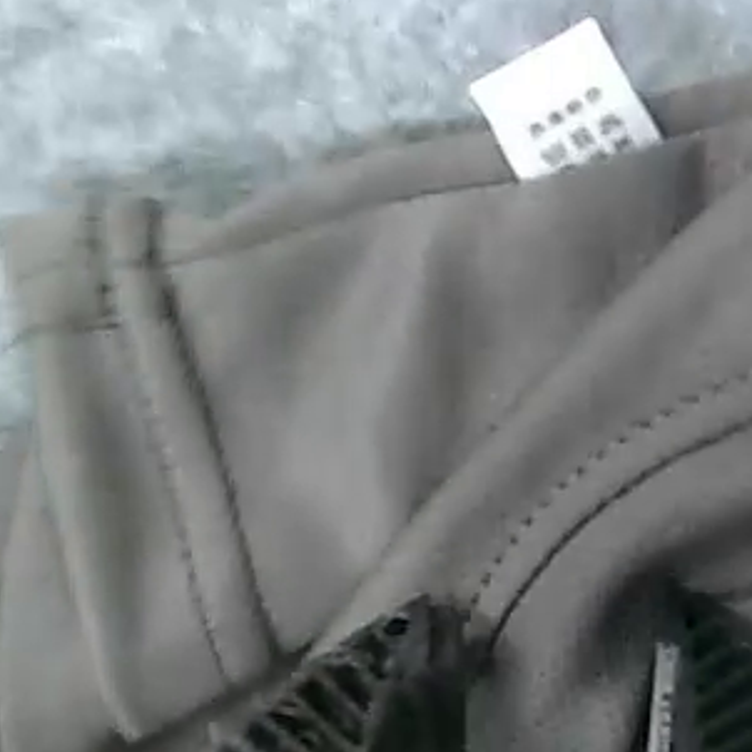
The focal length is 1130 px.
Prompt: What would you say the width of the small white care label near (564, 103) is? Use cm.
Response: 1.6 cm

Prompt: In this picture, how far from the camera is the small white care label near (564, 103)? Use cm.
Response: 13.1 cm

